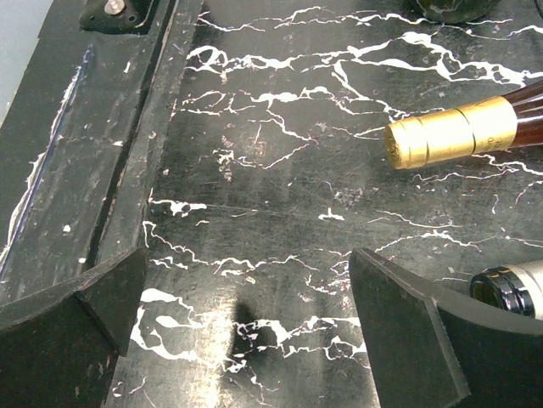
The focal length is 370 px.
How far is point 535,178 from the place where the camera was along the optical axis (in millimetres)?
243

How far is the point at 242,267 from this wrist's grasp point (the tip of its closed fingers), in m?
0.10

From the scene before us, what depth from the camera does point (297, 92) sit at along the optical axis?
0.29m

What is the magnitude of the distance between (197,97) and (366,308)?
227 mm

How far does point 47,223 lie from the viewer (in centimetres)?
27.1

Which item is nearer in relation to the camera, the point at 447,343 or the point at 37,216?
the point at 447,343

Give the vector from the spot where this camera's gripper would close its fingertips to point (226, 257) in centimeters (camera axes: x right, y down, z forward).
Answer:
(-2.0, 1.5, 9.6)

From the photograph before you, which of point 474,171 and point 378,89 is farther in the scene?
point 378,89

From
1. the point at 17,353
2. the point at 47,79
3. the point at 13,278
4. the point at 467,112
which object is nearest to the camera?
the point at 17,353

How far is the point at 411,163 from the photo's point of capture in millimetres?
213

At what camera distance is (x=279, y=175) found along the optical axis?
0.862 ft

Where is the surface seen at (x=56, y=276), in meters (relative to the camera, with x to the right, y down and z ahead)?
(-0.156, 0.053, 0.256)

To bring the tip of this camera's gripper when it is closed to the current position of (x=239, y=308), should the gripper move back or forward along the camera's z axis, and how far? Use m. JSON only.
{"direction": "forward", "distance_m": 0.083}

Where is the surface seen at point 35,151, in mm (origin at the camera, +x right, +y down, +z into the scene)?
(-196, -43, 292)

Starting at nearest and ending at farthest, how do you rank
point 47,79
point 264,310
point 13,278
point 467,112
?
1. point 467,112
2. point 264,310
3. point 13,278
4. point 47,79

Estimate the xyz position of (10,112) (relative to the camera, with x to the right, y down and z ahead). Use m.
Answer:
(-0.231, -0.081, 0.311)

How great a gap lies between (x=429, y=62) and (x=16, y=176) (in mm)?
336

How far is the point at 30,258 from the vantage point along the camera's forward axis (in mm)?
262

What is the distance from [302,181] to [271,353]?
114 millimetres

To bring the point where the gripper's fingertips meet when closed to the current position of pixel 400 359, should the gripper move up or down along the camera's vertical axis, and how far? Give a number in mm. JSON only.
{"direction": "down", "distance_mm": 22}

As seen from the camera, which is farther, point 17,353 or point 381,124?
point 381,124

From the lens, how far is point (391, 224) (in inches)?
9.50

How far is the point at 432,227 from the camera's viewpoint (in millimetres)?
238

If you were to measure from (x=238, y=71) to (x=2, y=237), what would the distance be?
0.22 metres

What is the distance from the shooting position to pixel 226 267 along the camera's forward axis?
0.24m

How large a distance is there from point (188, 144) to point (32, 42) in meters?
0.21

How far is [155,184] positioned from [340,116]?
146 millimetres
